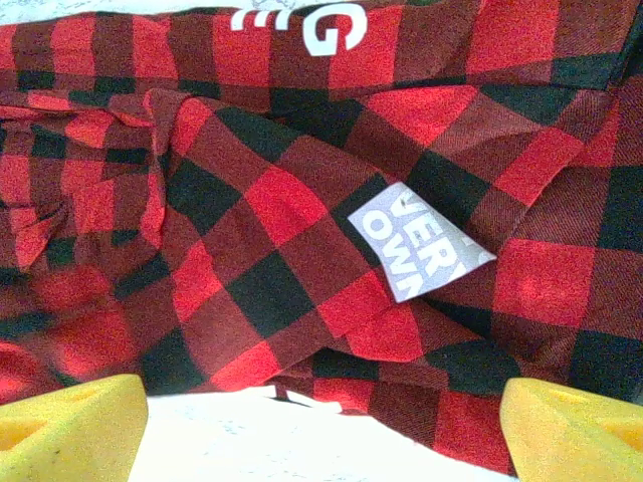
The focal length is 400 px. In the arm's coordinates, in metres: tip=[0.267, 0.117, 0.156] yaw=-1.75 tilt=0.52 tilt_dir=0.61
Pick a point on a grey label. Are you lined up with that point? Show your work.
Grey label: pixel (422, 242)
Spot straight below the gripper: (411, 298)
Offset right in the picture ≈ 0.005 m
Offset up in the picture ≈ 0.028 m
Picture right, in the arm's axes = (cos(yaw), sin(yaw)) = (cos(-1.75), sin(-1.75)) = (-0.178, -0.984)
Picture up, in the arm's axes = (-sin(yaw), cos(yaw)) = (0.984, -0.178)
Move = offset right × picture right + offset up × picture up = 0.005 × (-0.178, -0.984) + 0.028 × (0.984, -0.178) = (0.027, -0.010) m
Goal = tip + move = (0.267, 0.117) + (0.027, -0.010) = (0.294, 0.107) m
Distance to move = √(0.027² + (-0.010)²) = 0.029 m
Lined up (within 0.02 m)? 0.029 ≥ 0.02, so no
